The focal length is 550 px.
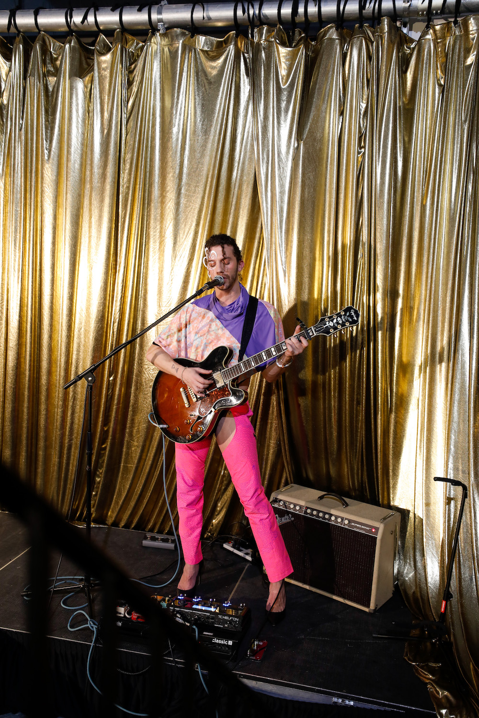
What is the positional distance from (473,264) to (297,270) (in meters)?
0.92

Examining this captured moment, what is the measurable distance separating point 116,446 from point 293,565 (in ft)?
4.56

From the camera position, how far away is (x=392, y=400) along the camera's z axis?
2936mm

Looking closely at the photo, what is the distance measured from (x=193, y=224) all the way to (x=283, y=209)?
1.94 ft

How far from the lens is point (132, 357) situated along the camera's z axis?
3.54 metres

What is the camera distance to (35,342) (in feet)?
12.1

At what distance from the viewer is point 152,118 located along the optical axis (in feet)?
11.1

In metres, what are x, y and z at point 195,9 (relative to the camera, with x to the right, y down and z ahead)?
(-0.25, -2.00, 3.15)

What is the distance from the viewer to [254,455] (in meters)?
2.57

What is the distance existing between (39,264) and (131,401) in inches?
43.7

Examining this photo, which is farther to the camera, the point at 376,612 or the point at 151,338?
the point at 151,338

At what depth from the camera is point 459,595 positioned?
257cm

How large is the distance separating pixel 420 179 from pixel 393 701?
237 cm

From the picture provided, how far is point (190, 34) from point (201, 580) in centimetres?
314

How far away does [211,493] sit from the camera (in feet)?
11.4

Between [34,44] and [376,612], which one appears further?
[34,44]

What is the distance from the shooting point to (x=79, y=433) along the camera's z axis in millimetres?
3609

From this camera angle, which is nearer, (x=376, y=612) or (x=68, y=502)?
(x=376, y=612)

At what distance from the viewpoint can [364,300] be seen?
2.98 metres

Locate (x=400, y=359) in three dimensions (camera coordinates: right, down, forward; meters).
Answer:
(0.85, 0.00, 2.91)

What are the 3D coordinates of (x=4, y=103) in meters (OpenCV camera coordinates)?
(-1.56, -1.70, 3.65)
